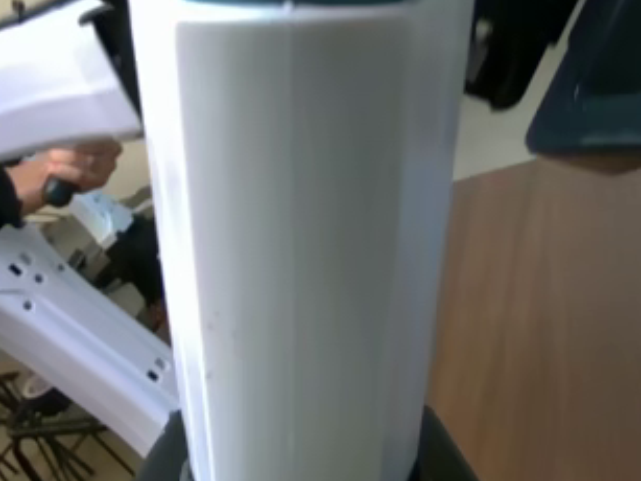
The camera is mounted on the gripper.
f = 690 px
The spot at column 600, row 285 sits 63.7 cm from the camera.
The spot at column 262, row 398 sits 6.1 cm from the camera.
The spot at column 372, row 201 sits 5.3 cm from the camera.
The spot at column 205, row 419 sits 6.5 cm from the camera.
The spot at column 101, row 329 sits 42.0 cm from the camera.
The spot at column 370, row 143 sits 5.0 cm from the camera.
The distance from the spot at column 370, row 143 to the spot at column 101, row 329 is 40.0 cm.
